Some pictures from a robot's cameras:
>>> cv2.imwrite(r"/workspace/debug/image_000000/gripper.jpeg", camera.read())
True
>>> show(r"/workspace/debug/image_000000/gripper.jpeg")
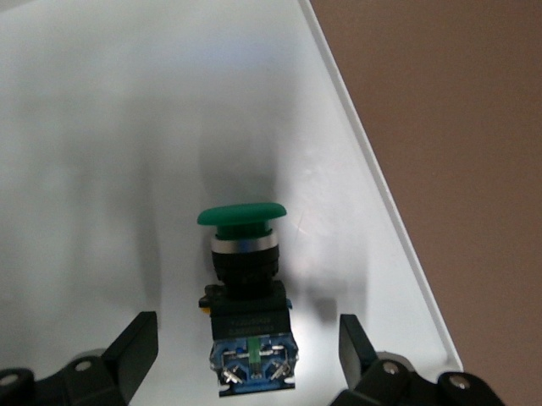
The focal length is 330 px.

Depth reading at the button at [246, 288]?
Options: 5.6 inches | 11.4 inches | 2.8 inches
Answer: 5.6 inches
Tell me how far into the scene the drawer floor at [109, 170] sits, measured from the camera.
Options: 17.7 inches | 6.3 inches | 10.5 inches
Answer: 6.3 inches
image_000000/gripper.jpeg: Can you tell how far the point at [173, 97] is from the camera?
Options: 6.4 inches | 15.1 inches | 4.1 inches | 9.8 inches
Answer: 6.4 inches
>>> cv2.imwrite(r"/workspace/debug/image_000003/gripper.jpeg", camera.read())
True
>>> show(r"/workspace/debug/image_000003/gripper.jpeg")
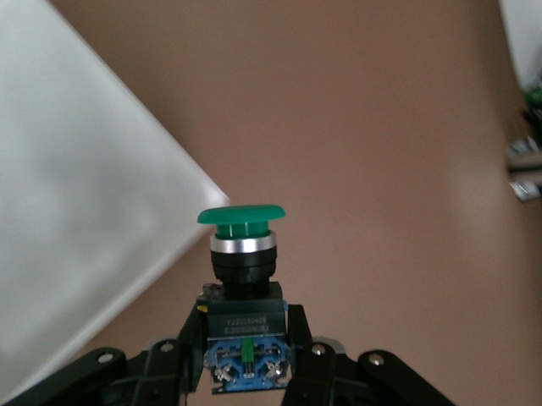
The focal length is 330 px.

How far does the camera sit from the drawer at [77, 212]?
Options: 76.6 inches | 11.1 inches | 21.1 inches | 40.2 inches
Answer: 11.1 inches
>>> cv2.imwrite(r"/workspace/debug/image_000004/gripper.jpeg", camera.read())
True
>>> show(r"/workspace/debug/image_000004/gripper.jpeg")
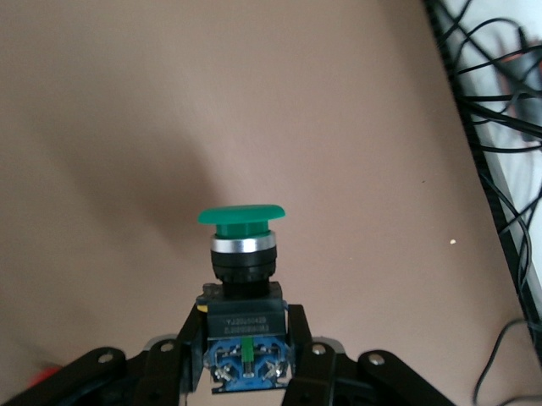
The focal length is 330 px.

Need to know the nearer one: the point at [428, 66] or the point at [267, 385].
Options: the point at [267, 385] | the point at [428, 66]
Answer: the point at [267, 385]
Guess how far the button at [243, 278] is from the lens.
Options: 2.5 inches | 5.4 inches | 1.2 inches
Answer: 5.4 inches
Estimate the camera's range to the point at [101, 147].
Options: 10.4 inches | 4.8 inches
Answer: 10.4 inches
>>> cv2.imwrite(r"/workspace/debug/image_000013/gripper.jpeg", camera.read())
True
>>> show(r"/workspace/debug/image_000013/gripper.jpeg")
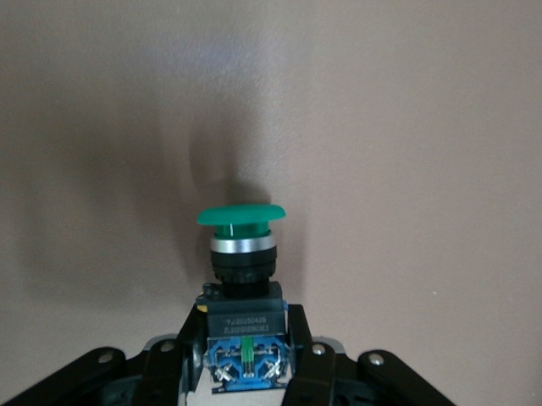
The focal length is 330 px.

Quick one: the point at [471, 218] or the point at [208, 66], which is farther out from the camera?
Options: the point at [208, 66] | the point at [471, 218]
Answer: the point at [471, 218]
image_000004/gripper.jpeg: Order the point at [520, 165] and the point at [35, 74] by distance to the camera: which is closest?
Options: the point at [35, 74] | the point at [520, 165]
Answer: the point at [35, 74]
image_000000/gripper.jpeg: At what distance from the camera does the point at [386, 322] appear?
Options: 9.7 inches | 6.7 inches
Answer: 6.7 inches
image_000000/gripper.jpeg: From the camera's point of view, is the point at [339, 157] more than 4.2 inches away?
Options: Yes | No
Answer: Yes
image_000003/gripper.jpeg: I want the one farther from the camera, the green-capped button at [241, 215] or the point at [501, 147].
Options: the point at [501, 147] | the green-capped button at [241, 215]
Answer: the point at [501, 147]
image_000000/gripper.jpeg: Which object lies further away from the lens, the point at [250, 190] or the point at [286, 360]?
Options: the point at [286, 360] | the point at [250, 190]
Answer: the point at [250, 190]
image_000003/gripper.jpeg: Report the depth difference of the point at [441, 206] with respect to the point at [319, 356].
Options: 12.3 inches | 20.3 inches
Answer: 12.3 inches
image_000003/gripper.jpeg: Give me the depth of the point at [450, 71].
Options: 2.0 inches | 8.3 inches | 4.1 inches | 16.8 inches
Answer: 16.8 inches
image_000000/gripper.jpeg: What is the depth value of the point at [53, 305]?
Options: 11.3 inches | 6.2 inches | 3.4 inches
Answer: 6.2 inches
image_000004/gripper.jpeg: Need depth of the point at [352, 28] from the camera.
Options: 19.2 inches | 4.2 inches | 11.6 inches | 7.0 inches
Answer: 11.6 inches
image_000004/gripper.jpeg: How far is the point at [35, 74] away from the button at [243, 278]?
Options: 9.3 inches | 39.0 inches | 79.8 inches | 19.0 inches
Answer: 9.3 inches
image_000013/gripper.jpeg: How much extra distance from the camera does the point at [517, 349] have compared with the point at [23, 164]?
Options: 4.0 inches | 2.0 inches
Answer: 4.0 inches
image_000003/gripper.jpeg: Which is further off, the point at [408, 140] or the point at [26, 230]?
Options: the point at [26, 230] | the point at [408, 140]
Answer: the point at [408, 140]
